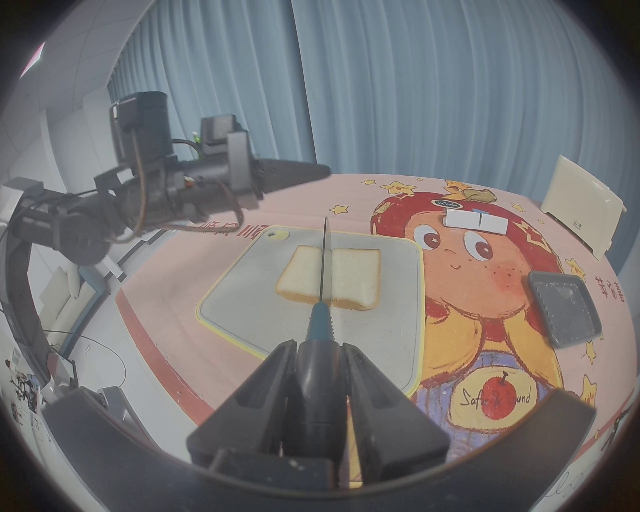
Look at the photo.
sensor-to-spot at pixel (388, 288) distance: 18 cm
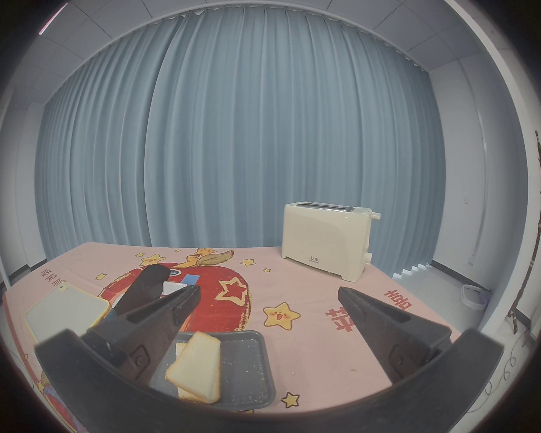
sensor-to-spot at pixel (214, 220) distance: 95 cm
